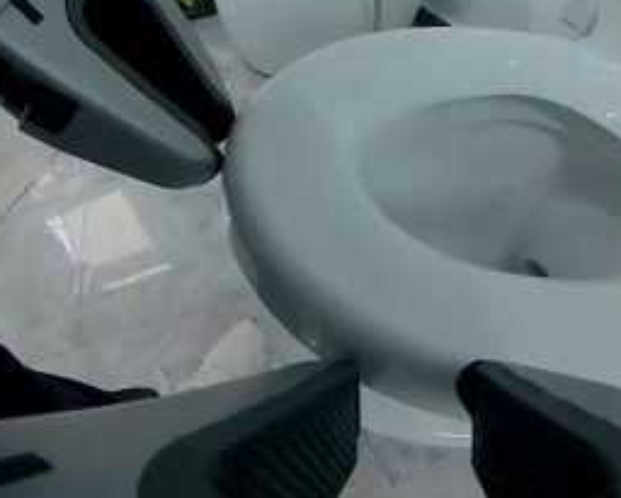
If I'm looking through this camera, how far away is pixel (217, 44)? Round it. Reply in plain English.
Looks like 123cm.
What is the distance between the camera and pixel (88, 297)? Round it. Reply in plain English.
Its depth is about 72cm.
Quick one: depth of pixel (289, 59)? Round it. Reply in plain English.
Its depth is about 97cm.
